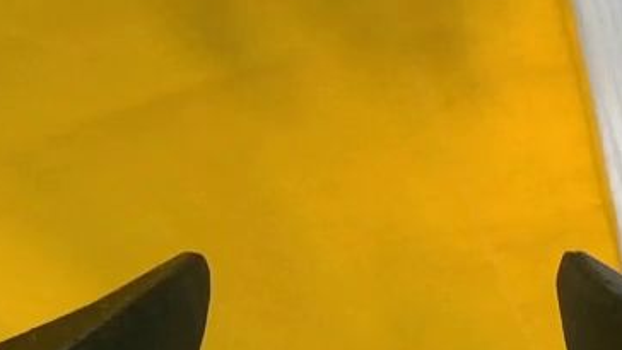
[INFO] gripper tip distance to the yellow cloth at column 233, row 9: 8 centimeters
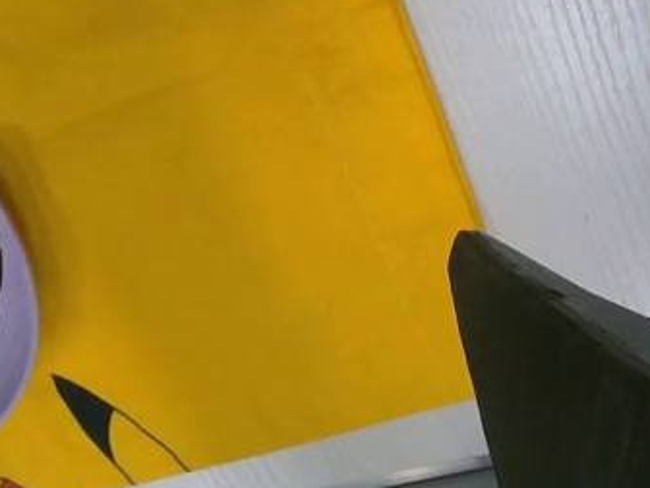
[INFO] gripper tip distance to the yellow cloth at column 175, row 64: 16 centimeters
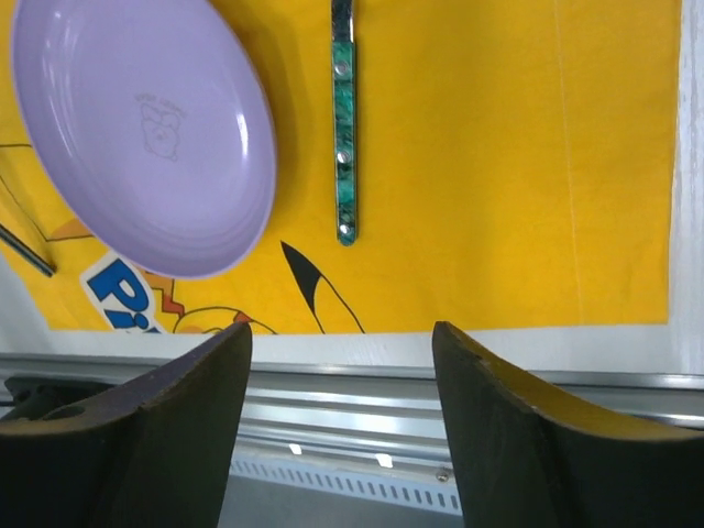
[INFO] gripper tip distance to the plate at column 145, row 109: 22 centimeters
